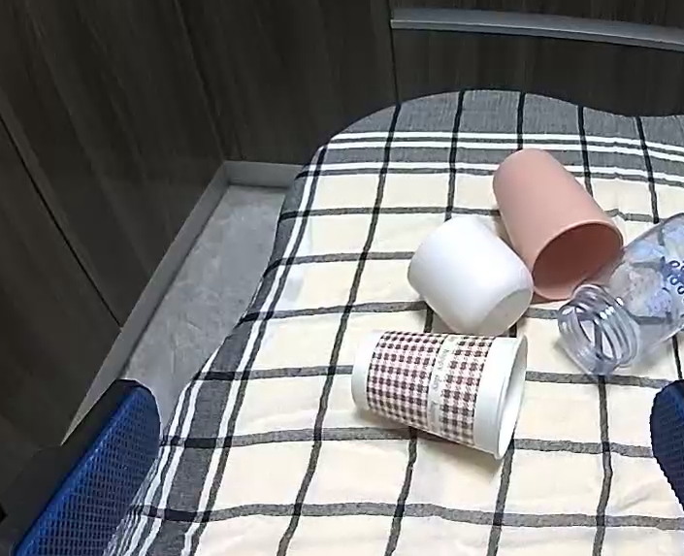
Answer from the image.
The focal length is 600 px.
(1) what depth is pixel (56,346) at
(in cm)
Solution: 81.7 cm.
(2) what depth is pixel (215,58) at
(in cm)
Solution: Estimated at 103.9 cm.
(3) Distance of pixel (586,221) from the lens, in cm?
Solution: 36.8 cm or so.
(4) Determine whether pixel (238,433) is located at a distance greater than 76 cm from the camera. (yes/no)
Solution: no
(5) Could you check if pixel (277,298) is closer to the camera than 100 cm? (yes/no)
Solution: yes
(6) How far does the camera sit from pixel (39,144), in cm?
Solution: 72.4 cm from the camera.
